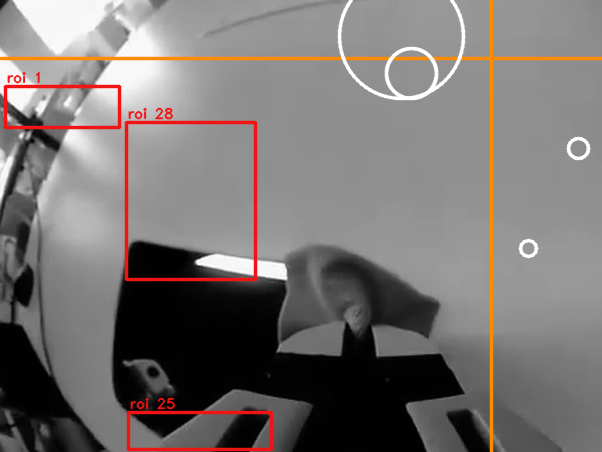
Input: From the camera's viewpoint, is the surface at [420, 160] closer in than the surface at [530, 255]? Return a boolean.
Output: false
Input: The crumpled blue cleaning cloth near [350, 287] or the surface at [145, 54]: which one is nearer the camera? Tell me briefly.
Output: the crumpled blue cleaning cloth near [350, 287]
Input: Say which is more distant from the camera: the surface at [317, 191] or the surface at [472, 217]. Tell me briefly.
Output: The surface at [317, 191], by depth.
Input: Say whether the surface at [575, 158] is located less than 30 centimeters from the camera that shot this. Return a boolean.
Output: true
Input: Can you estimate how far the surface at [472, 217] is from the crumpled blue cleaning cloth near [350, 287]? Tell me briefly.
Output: 8.7 centimeters or so.
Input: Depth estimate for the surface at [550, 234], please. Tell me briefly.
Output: Maybe 11.8 centimeters.
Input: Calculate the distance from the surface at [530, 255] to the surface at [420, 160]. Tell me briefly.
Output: 9.2 centimeters or so.
